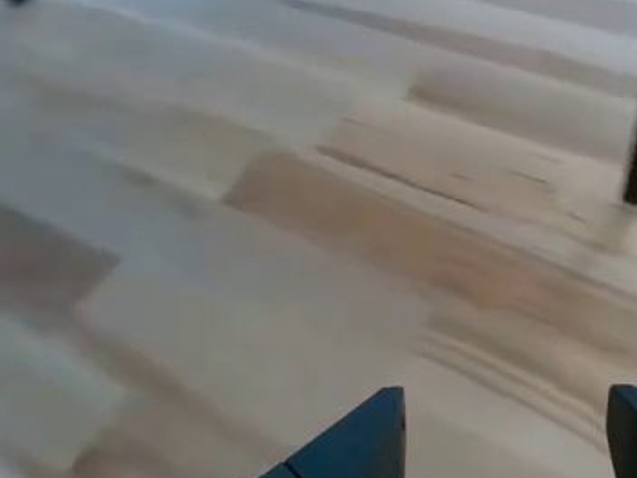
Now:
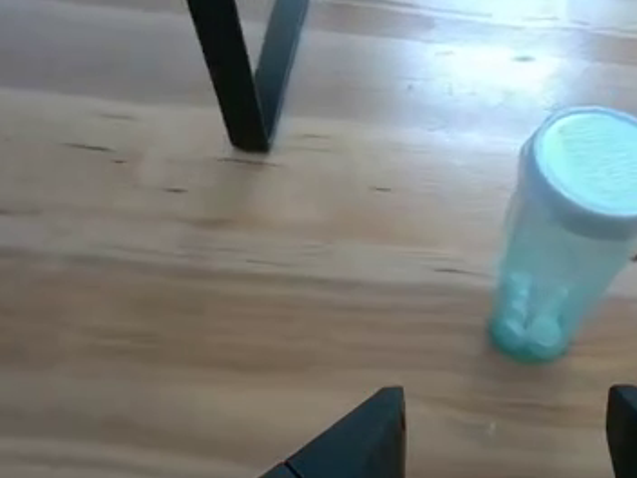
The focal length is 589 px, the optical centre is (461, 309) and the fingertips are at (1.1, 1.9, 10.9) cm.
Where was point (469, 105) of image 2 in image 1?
out of view
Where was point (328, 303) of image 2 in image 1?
out of view
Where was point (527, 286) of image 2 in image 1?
out of view
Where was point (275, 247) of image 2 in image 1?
[635, 274]
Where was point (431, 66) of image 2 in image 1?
out of view
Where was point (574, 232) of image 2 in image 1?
out of view
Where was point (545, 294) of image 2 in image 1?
out of view
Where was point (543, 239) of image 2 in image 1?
out of view
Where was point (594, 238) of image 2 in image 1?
out of view
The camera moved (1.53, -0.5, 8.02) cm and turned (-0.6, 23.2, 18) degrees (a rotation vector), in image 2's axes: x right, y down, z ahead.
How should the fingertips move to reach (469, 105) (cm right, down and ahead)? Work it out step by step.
Same point in image 1: out of view, so can't triangulate
Estimated depth ≈ 19.8 cm
Right of the camera = (x - centre x) × depth / focal length = (469 - 461) × 19.8 / 589 = 0.3 cm
Down from the camera = (y - centre y) × depth / focal length = (105 - 309) × 19.8 / 589 = -6.9 cm
From the fingertips = (right, down, depth) - fingertips = (0.3, -6.9, 19.8) - (1.1, 1.9, 10.9) = (-0.8, -8.8, 8.9) cm
Would closing now pinch that exact spot? no
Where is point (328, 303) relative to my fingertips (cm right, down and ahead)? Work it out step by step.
Same point in image 1: out of view, so can't triangulate
Estimated depth ≈ 15.3 cm
Right of the camera = (x - centre x) × depth / focal length = (328 - 461) × 15.3 / 589 = -3.5 cm
Down from the camera = (y - centre y) × depth / focal length = (303 - 309) × 15.3 / 589 = -0.2 cm
From the fingertips = (right, down, depth) - fingertips = (-3.5, -0.2, 15.3) - (1.1, 1.9, 10.9) = (-4.6, -2.1, 4.4) cm
Would closing now pinch that exact spot? no
